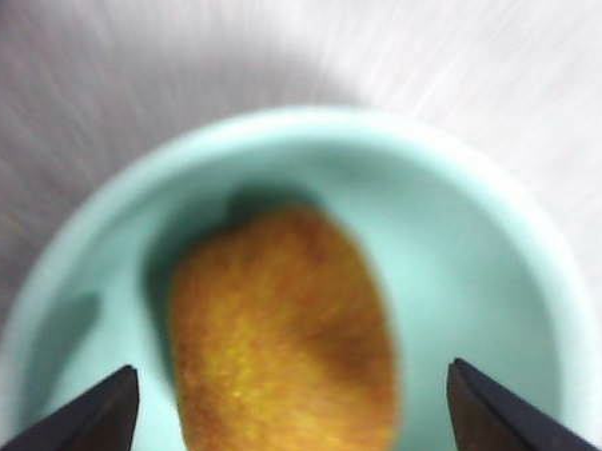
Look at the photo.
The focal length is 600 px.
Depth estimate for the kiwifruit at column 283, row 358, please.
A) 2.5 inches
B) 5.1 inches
B)
